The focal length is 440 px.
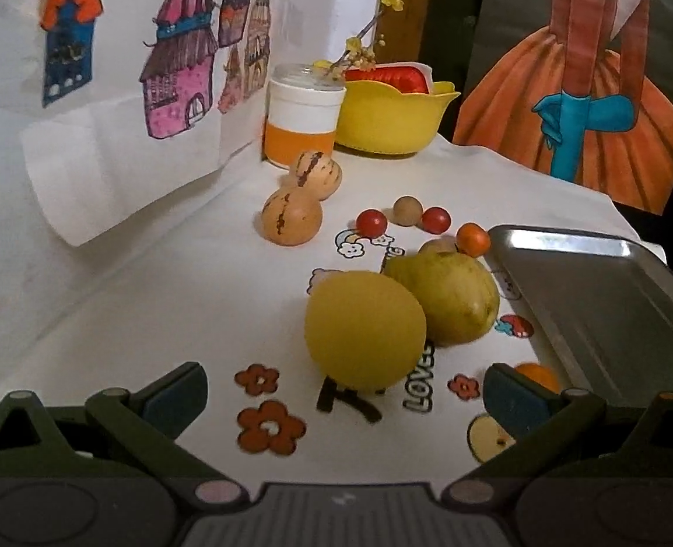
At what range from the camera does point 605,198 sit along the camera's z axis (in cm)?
59.1

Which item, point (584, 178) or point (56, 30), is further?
point (584, 178)

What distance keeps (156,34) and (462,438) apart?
0.28 meters

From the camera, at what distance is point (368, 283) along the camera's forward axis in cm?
20.0

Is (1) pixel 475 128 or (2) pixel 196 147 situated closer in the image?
(2) pixel 196 147

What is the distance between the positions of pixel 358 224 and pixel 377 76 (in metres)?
0.26

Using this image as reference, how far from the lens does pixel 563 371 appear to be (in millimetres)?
240

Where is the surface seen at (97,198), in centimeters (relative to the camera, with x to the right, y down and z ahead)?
(-13.0, -4.0, 20.7)

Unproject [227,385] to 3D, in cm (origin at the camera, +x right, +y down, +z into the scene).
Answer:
(-5.3, 5.4, 20.0)

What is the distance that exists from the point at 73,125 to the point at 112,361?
0.406ft

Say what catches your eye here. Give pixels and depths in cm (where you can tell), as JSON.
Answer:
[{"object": "yellow-green pear-shaped fruit", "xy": [449, 298], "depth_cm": 22.2}, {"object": "small orange fruit", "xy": [534, 374]}, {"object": "yellow plastic bowl", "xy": [394, 114], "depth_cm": 48.3}, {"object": "empty silver metal tray", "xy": [610, 301], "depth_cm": 31.5}, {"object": "round yellow lemon-like fruit", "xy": [365, 330], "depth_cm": 18.9}]

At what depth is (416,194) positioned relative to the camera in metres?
0.46

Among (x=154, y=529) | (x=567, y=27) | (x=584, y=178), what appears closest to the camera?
(x=154, y=529)

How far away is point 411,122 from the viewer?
49.9 cm

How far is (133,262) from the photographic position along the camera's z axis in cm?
26.9

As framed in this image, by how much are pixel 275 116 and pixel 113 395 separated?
1.286ft

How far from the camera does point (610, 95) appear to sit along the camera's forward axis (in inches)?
29.82

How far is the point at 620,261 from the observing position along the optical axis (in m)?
0.38
